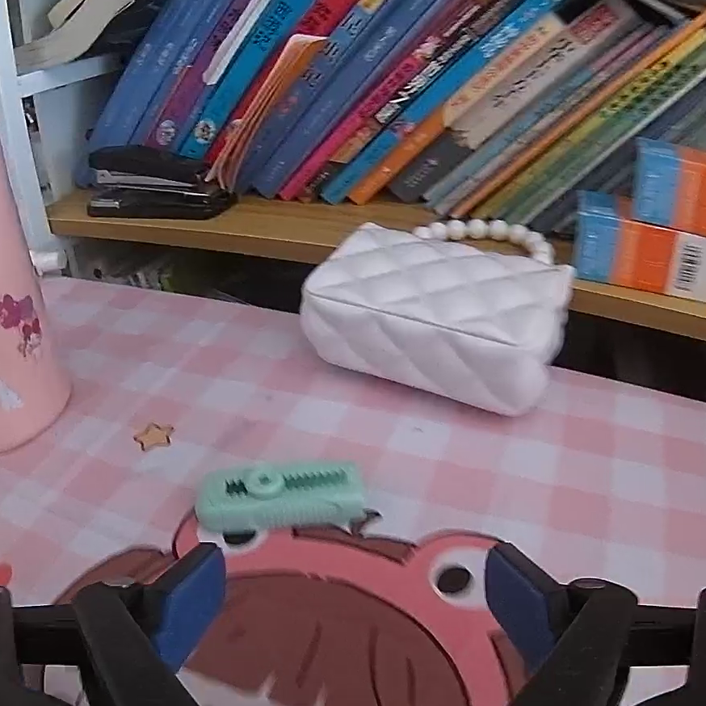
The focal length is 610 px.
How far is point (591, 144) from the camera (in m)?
0.320
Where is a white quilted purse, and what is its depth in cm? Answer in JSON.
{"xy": [464, 324], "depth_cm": 25.9}
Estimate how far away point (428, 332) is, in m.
0.265
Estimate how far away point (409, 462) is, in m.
0.268
